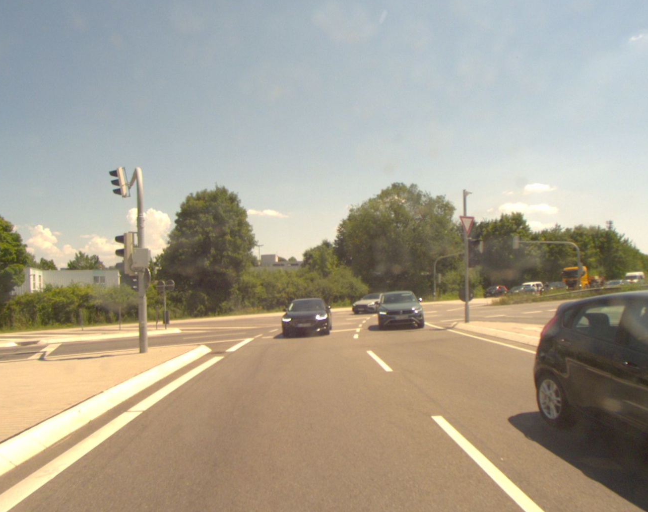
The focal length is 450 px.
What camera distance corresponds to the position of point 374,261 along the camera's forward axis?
6116cm

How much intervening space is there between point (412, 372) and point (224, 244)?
38.7 m

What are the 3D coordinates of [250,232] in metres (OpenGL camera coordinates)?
(-8.15, 2.49, -49.26)

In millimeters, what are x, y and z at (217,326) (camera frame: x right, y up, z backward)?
(-6690, -4395, -27292)

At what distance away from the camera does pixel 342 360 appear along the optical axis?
1054 cm

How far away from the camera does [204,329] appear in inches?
1005

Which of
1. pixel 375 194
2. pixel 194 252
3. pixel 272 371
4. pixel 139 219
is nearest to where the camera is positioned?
pixel 272 371

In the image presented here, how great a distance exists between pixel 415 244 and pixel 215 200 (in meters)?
26.3

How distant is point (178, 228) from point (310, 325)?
34139 mm

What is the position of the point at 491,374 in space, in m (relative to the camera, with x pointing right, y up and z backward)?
(3.04, -2.19, -8.40)

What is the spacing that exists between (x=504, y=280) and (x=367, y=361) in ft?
232

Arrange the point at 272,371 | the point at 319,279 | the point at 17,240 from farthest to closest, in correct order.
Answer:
the point at 319,279, the point at 17,240, the point at 272,371

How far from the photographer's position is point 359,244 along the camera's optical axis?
59.4 metres

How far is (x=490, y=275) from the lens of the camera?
233 feet

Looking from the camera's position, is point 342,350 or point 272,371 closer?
point 272,371

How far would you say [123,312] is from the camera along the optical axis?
40.2m

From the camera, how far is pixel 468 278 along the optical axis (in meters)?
66.2

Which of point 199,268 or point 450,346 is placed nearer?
point 450,346

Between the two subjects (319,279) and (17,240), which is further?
(319,279)

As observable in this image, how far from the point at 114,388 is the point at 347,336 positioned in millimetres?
10379

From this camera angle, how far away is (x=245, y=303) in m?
46.4

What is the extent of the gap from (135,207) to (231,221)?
3423cm

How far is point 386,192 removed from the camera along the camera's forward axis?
6326 centimetres
